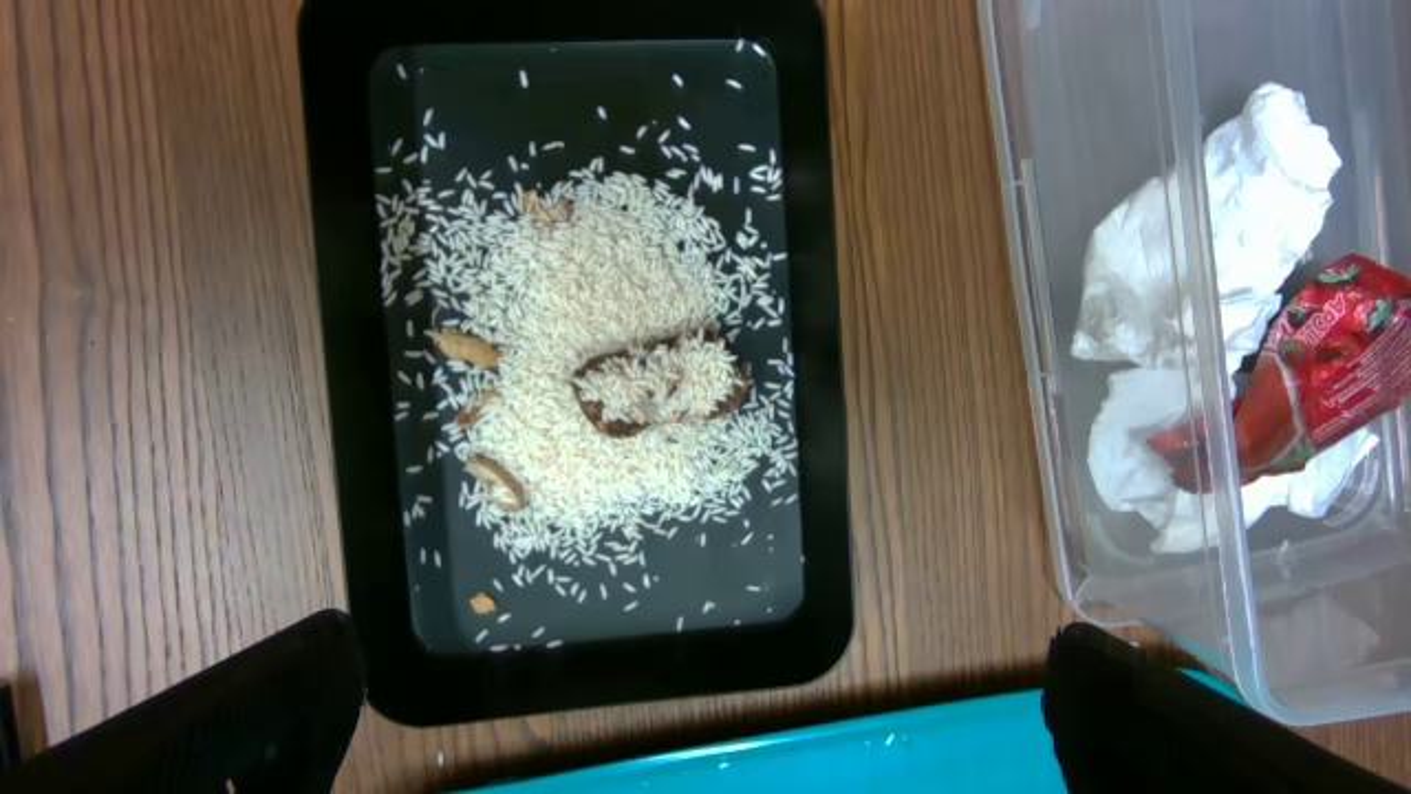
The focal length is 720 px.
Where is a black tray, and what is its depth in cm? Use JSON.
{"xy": [772, 638], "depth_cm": 31.3}
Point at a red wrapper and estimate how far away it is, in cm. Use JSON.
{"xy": [1330, 382], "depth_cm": 30.2}
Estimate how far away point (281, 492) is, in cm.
28.6
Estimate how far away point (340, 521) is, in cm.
28.6
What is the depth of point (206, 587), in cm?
28.5
